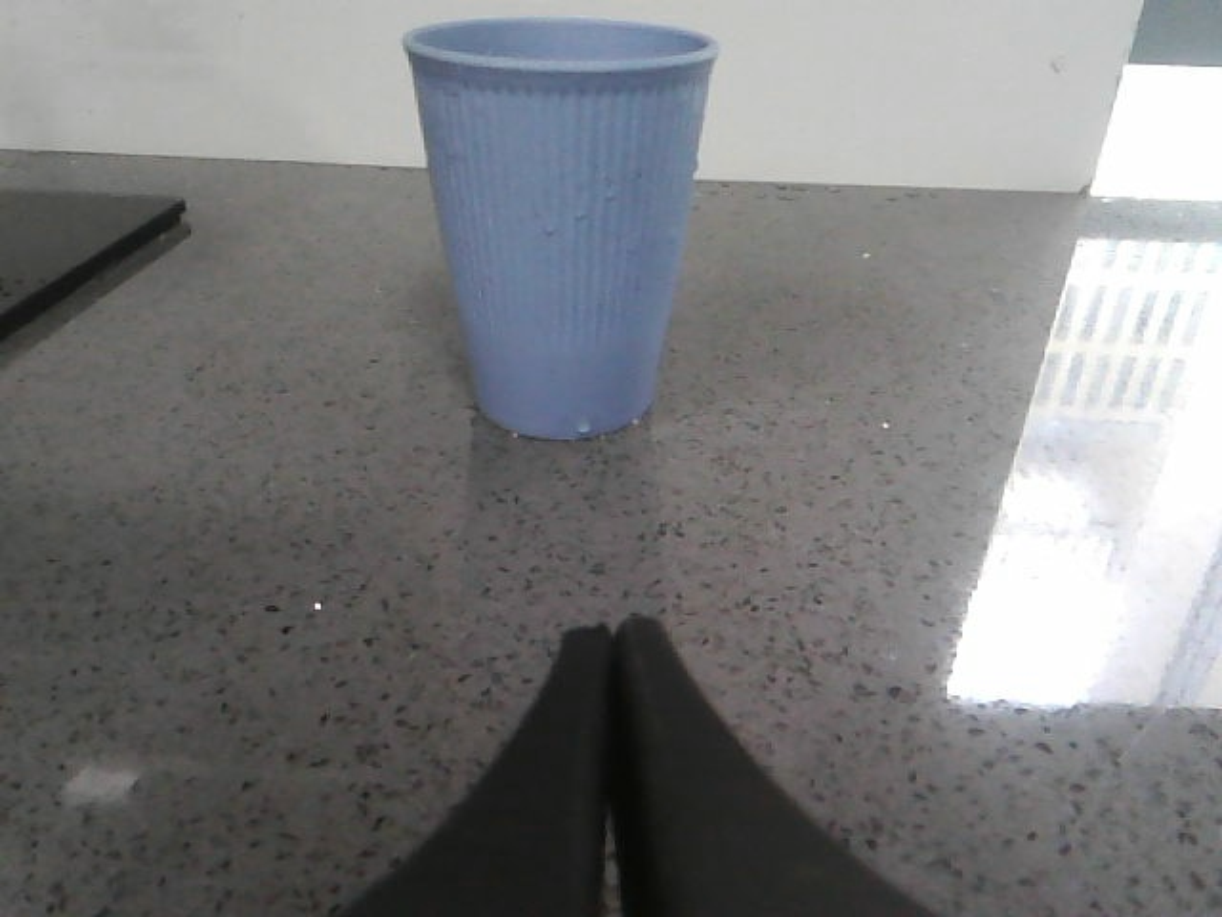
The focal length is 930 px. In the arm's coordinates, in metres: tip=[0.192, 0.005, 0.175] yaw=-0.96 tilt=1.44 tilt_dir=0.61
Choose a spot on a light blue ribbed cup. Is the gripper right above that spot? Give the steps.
Light blue ribbed cup: pixel (564, 220)
Where the gripper would land: below the picture
Gap right in the picture ≈ -0.011 m
Gap up in the picture ≈ 0.145 m
Picture right, in the arm's axes = (cos(yaw), sin(yaw)) = (cos(-0.96), sin(-0.96)) = (0.574, -0.819)
Picture up, in the arm's axes = (-sin(yaw), cos(yaw)) = (0.819, 0.574)
Move = gap right × picture right + gap up × picture up = -0.011 × (0.574, -0.819) + 0.145 × (0.819, 0.574) = (0.112, 0.092) m
Target = tip + move = (0.192, 0.005) + (0.112, 0.092) = (0.304, 0.097) m
Distance to move = √(0.112² + 0.092²) = 0.145 m
Lined up (within 0.02 m)? 0.145 ≥ 0.02, so no
